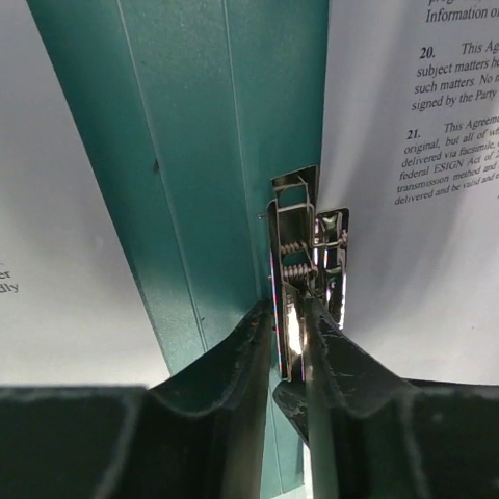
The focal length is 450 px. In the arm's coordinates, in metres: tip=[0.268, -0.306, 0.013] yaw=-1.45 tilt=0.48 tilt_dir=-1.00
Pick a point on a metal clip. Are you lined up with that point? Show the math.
Metal clip: pixel (309, 233)
Where the gripper would land: (282, 303)
Offset right in the picture ≈ 0.009 m
Offset up in the picture ≈ 0.028 m
Picture right, in the arm's axes = (cos(yaw), sin(yaw)) = (cos(-1.45), sin(-1.45)) = (0.121, -0.993)
Picture up, in the arm's axes = (-sin(yaw), cos(yaw)) = (0.993, 0.121)
Move = offset right × picture right + offset up × picture up = 0.009 × (0.121, -0.993) + 0.028 × (0.993, 0.121) = (0.029, -0.006) m
Target = tip + move = (0.268, -0.306) + (0.029, -0.006) = (0.297, -0.312) m
Distance to move = √(0.029² + (-0.006)²) = 0.030 m
Lined up (within 0.02 m)? 0.030 ≥ 0.02, so no
